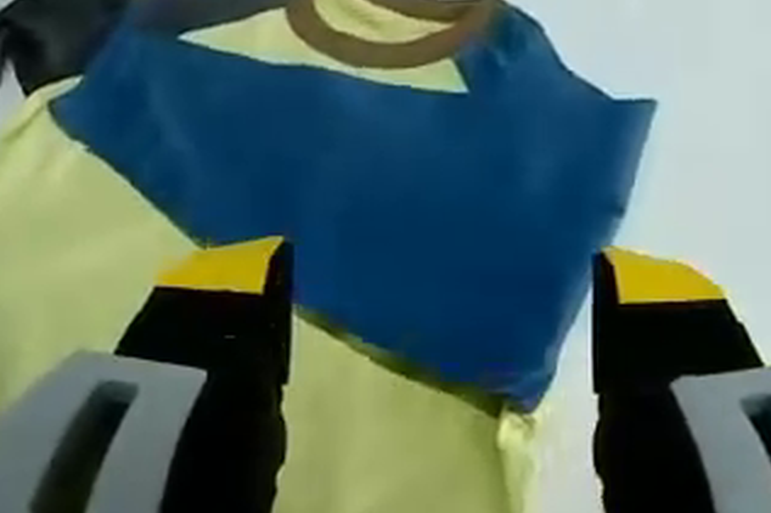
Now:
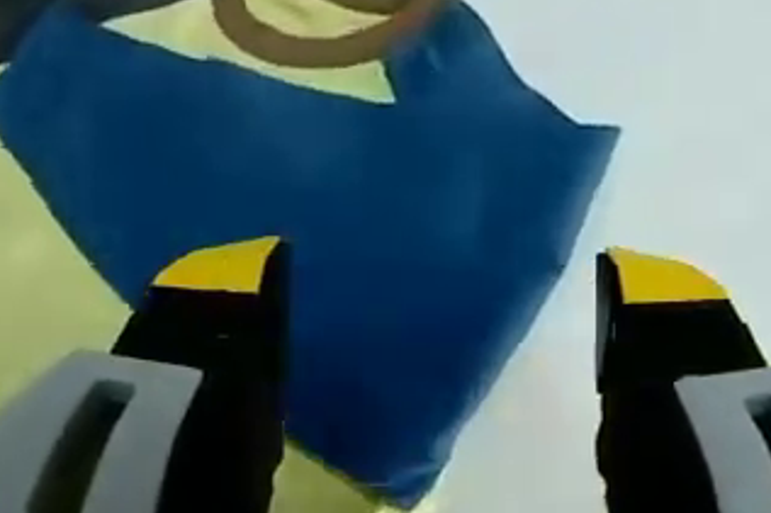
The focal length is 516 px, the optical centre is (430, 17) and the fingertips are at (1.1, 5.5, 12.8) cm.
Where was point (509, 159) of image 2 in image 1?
[570, 132]
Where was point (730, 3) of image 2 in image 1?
[741, 3]
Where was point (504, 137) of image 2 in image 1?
[563, 115]
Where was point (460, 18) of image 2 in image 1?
[517, 22]
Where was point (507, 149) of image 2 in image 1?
[567, 124]
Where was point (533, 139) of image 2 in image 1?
[587, 116]
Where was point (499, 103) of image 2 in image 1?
[556, 89]
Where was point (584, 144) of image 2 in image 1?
[629, 117]
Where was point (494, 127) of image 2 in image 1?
[553, 109]
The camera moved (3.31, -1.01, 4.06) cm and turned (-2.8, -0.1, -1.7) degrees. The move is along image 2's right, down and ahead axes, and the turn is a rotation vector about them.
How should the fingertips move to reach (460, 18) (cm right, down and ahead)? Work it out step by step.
Match in image 1: (517, 22)
Lens distortion: small
With the camera's turn undone = (517, 22) rotated by (2.8, 0.1, 1.7) degrees = (518, -1)
Parallax in x = 518 − 460 = 58 px
Pixels from centre = 518 − 430 = 88 px
Depth = (focal length × move right − pixels from centre × move ahead) ÷ parallax = (516 × 3.31 − 88 × 4.06) ÷ 58 = (1707.96 − 357.28) ÷ 58 = 1350.68 ÷ 58 = 23.3 cm
Right of the camera = (x − centre x) × depth ÷ focal length = (460 − 430) × 23.3 ÷ 516 = 1.4 cm
Down from the camera = (y − centre y) × depth ÷ focal length = (18 − 17) × 23.3 ÷ 516 = 0.0 cm
From the fingertips = (right, down, depth) − fingertips = (1.4, 0.0, 23.3) − (1.1, 5.5, 12.8) = (0.3, -5.5, 10.5) cm
Is that point where the fingertips would close? no
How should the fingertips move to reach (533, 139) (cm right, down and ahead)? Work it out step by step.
Match in image 1: (587, 116)
Lens distortion: too large to triangulate
Depth ≈ 19.3 cm
Right of the camera ≈ 4.0 cm
Down from the camera ≈ 4.7 cm
From the fingertips = (right, down, depth) − fingertips = (4.0, 4.7, 19.3) − (1.1, 5.5, 12.8) = (2.9, -0.8, 6.5) cm
Is that point where the fingertips would close? no
